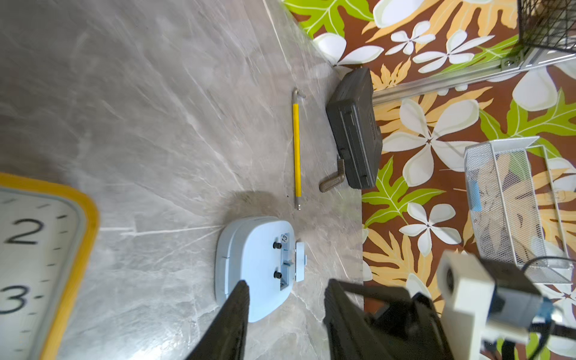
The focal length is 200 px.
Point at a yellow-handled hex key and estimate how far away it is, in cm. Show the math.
Pixel: (297, 94)
Edges: (298, 91), (298, 209)
Apparent size = 209 − 91 = 118 px
Physical size ≈ 18.5 cm
Distance from the camera = focal length × physical size / apparent size = 200 × 18.5 / 118 = 31.4 cm
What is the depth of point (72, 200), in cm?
9.4
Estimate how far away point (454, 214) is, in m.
0.56
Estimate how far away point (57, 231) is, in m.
0.10
